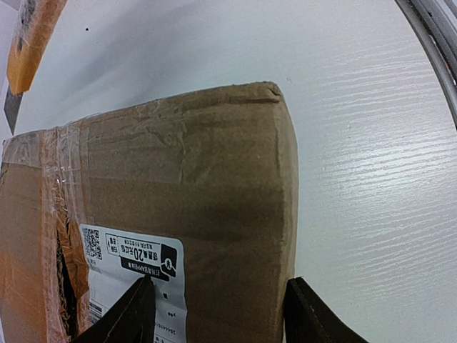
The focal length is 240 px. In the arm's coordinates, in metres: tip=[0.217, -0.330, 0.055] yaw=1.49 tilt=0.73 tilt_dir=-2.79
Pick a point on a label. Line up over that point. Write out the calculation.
Label: pixel (119, 256)
Spot straight below the gripper: (221, 293)
Error right in the picture ≈ -0.046 m
Error up in the picture ≈ 0.013 m
Picture right, in the arm's axes = (cos(yaw), sin(yaw)) = (cos(1.49), sin(1.49)) = (0.081, 0.997)
Picture up, in the arm's axes = (-sin(yaw), cos(yaw)) = (-0.997, 0.081)
Move = error right × picture right + error up × picture up = -0.046 × (0.081, 0.997) + 0.013 × (-0.997, 0.081) = (-0.017, -0.045) m
Target = tip + move = (0.217, -0.330) + (-0.017, -0.045) = (0.200, -0.375) m
Length of the move = √((-0.017)² + (-0.045)²) = 0.048 m
Already lined up (within 0.02 m)? 0.048 ≥ 0.02, so no
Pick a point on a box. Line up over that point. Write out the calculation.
Box: pixel (175, 187)
Spot straight below the gripper: (221, 293)
Error right in the picture ≈ -0.012 m
Error up in the picture ≈ 0.044 m
Picture right, in the arm's axes = (cos(yaw), sin(yaw)) = (cos(1.49), sin(1.49)) = (0.081, 0.997)
Picture up, in the arm's axes = (-sin(yaw), cos(yaw)) = (-0.997, 0.081)
Move = error right × picture right + error up × picture up = -0.012 × (0.081, 0.997) + 0.044 × (-0.997, 0.081) = (-0.045, -0.008) m
Target = tip + move = (0.217, -0.330) + (-0.045, -0.008) = (0.172, -0.338) m
Length of the move = √((-0.045)² + (-0.008)²) = 0.046 m
Already lined up (within 0.02 m)? 0.046 ≥ 0.02, so no
